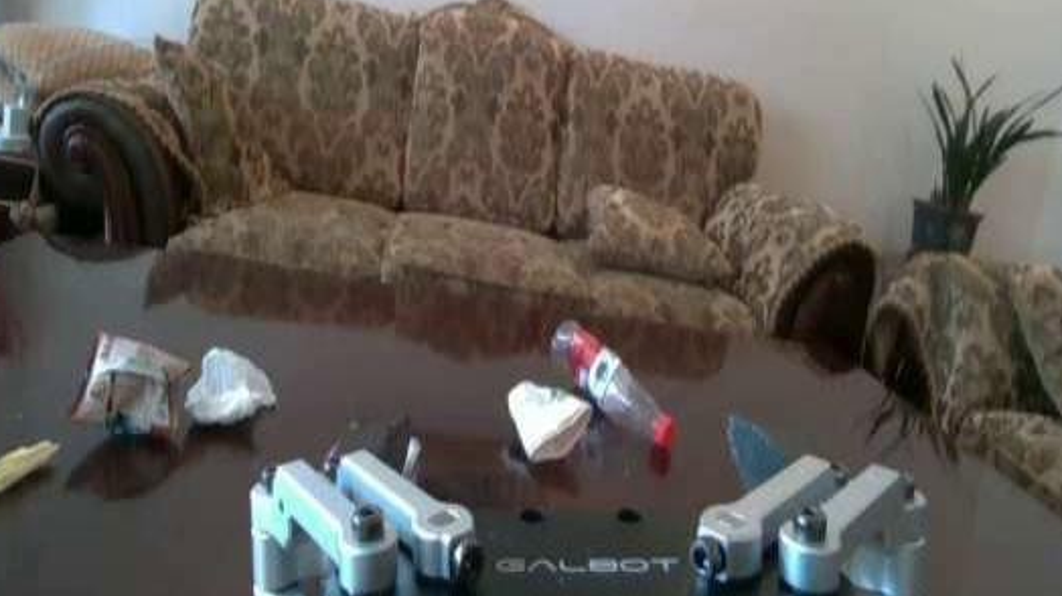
Does the silvery wrapper at x=130, y=388 fit in 25 cm of space side to side?
Answer:
yep
Distance of the silvery wrapper at x=130, y=388 from the lens?
Answer:
~71.5 cm
Guess how far the red cap at x=661, y=430 is from the lens.
Answer:
~95.2 cm
